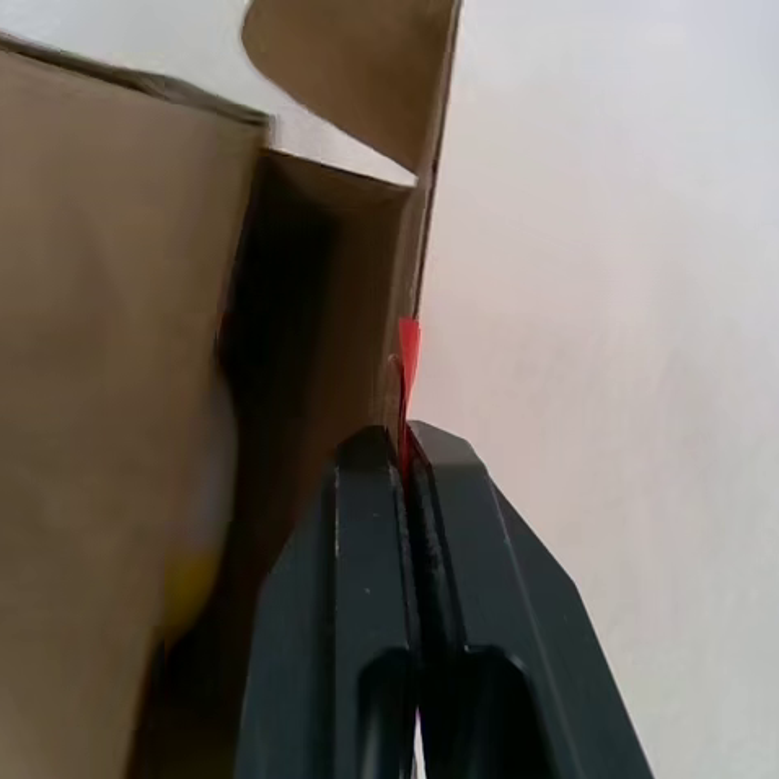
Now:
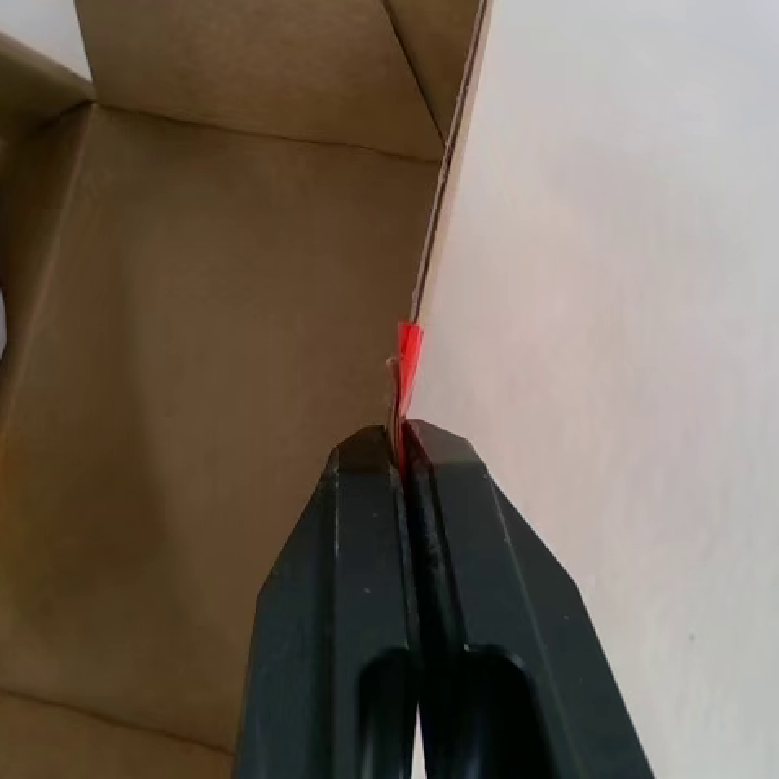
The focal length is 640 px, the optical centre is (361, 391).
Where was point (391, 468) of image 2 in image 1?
on the gripper
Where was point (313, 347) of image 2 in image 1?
hidden
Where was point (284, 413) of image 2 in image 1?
hidden
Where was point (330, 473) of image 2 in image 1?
on the gripper
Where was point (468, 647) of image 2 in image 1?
on the gripper
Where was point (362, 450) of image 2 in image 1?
on the gripper
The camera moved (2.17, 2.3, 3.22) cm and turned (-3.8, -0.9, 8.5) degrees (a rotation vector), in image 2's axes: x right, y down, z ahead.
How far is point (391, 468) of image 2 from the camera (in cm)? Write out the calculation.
In image 1: it moves with the camera, so can't triangulate
Estimated depth ~ 7.6 cm
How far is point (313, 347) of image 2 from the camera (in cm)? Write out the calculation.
In image 1: hidden, so can't triangulate
Estimated depth ~ 16.1 cm
